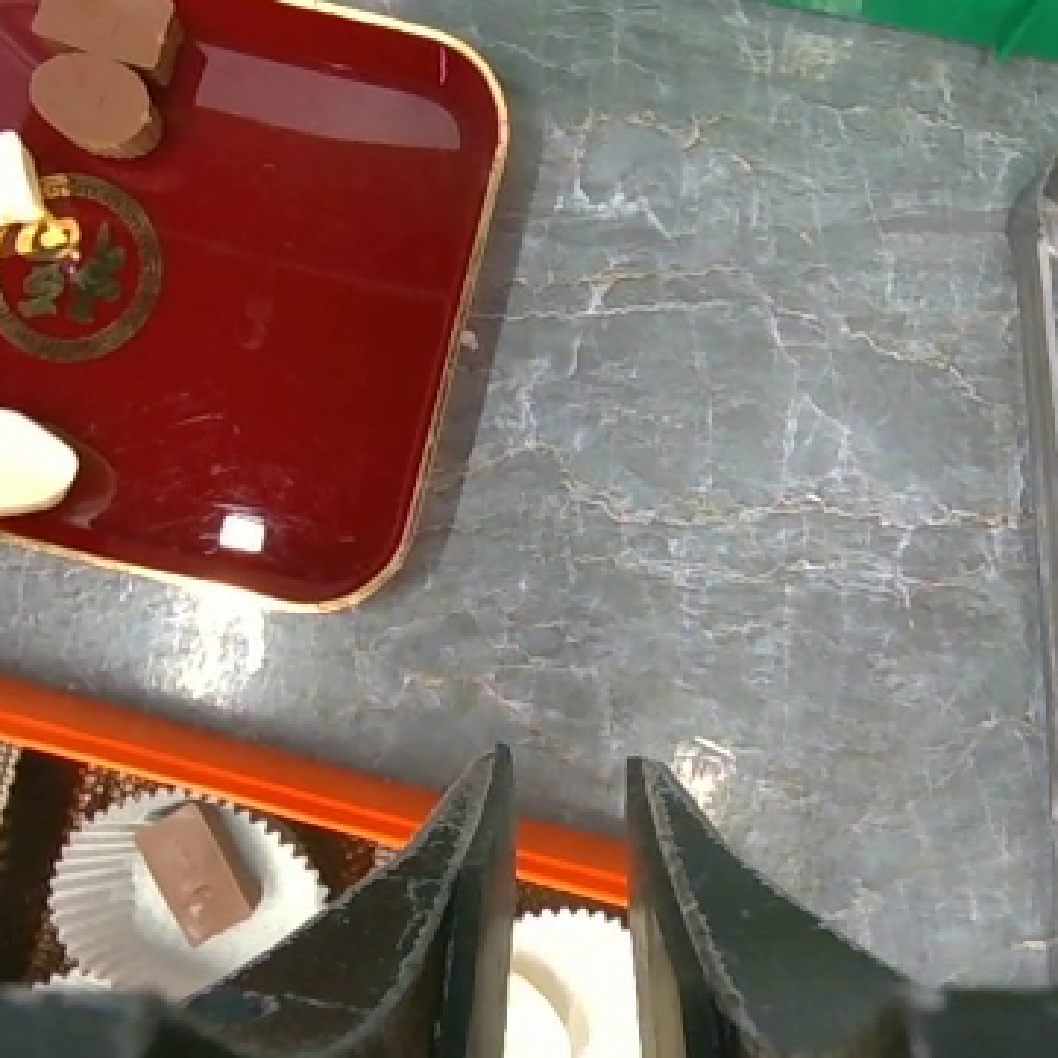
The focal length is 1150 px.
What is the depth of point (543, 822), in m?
0.34
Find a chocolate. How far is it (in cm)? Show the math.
Position in the image: (189, 848)
Endpoints: (168, 812), (231, 928)
Size in the image = sqrt((231 - 168)^2 + (928 - 812)^2) = 132 px
Actual size ≈ 3.7 cm
Distance = focal length * actual size / size in the image = 1150 * 3.7 / 132 = 32.2 cm
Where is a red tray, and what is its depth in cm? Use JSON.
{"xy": [247, 373], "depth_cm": 33.5}
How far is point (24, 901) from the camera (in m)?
0.31
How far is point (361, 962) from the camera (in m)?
0.09
